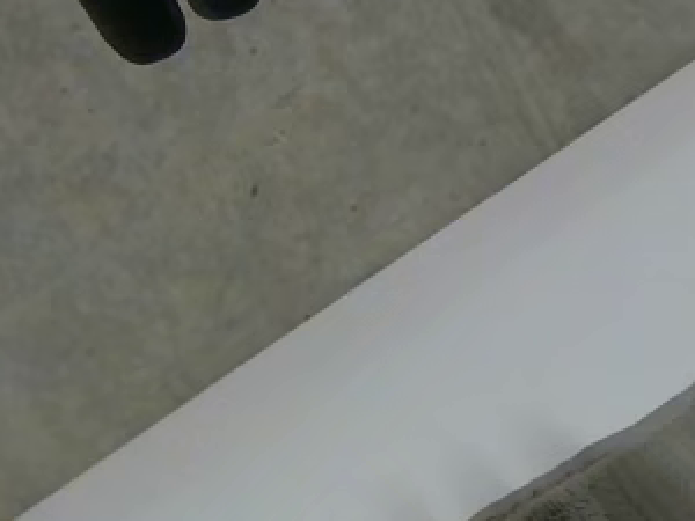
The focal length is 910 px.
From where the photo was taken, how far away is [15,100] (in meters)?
0.628

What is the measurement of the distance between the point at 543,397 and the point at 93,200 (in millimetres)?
364

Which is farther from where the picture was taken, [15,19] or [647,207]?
[15,19]

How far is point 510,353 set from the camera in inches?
18.25

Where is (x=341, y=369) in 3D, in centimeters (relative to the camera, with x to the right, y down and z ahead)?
(-0.2, 6.7, 56.4)

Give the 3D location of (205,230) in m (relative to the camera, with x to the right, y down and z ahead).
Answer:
(-0.097, -0.021, 0.661)

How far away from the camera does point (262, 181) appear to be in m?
0.662

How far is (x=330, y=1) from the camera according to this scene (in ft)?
2.129

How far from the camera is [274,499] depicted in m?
0.469

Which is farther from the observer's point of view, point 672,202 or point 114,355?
point 114,355

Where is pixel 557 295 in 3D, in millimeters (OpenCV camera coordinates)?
(114, 19, 486)

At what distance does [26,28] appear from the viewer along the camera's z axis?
0.621m

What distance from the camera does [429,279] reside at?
61.3 centimetres

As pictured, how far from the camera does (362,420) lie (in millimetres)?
488

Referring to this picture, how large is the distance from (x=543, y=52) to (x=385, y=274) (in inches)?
8.18

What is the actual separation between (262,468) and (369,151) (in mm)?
261

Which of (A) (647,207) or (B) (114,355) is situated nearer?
(A) (647,207)

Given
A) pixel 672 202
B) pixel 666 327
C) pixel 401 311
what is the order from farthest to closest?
1. pixel 401 311
2. pixel 672 202
3. pixel 666 327

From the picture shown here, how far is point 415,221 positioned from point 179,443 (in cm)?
22.9

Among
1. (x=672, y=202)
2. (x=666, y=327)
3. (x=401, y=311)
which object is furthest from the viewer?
(x=401, y=311)

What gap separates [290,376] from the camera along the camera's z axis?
0.605 meters

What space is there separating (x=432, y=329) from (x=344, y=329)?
0.097 metres

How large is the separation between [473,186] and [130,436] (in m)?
0.306
